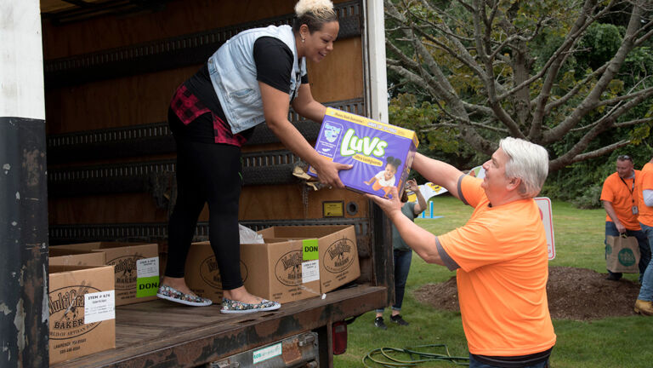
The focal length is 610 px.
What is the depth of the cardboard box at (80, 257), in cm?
292.6
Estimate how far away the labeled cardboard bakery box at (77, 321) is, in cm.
215.4
